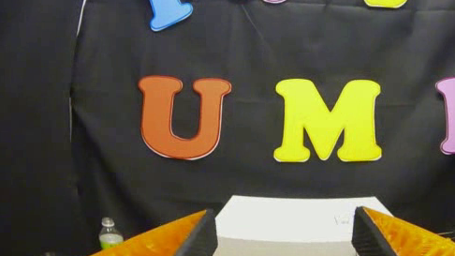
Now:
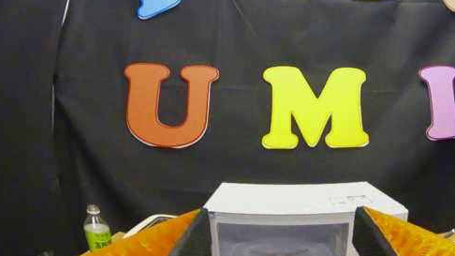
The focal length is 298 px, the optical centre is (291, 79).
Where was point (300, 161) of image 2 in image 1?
[312, 174]
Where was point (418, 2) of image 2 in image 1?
[435, 10]
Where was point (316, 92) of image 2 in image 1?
[330, 105]
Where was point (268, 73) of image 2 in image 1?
[280, 86]
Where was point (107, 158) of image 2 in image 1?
[122, 168]
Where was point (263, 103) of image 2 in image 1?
[276, 116]
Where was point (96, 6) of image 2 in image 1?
[110, 17]
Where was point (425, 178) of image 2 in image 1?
[437, 192]
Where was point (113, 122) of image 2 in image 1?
[129, 134]
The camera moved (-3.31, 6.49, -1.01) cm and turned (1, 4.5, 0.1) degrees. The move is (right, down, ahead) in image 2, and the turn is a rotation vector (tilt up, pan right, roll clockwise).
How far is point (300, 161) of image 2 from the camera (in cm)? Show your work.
Same point in image 1: (312, 174)
Lens distortion: too large to triangulate
Depth ≈ 91.2 cm
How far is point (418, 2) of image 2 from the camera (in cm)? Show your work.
Same point in image 1: (435, 10)
Lens distortion: too large to triangulate
Depth ≈ 107.1 cm
